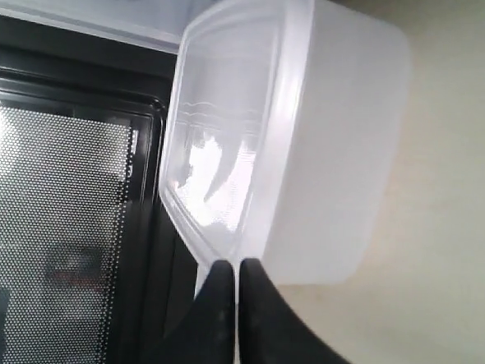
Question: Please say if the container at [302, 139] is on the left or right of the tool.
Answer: right

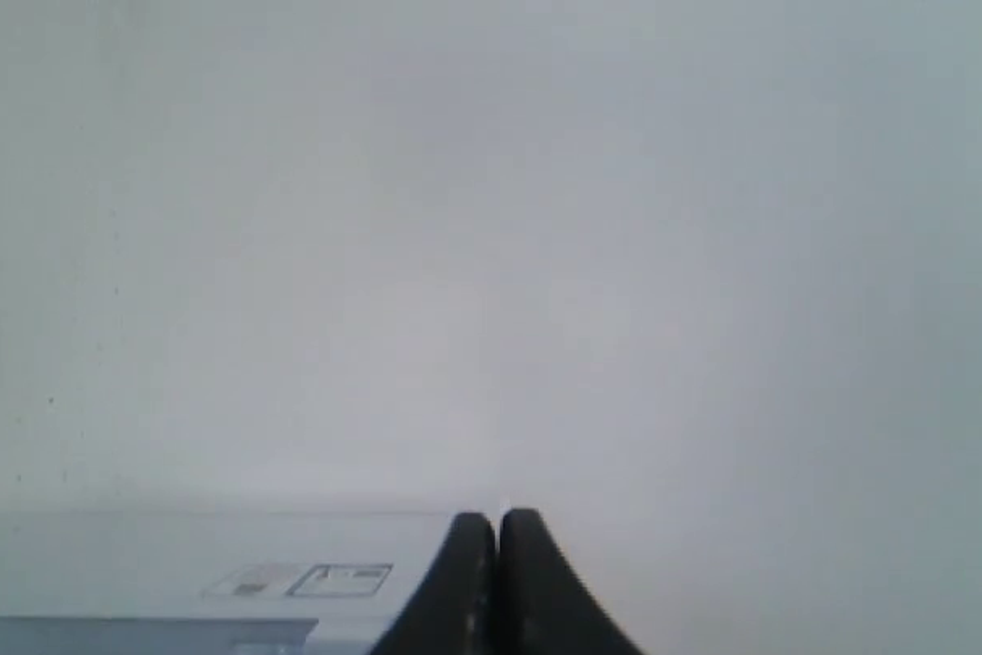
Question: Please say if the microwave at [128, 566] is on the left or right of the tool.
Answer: left

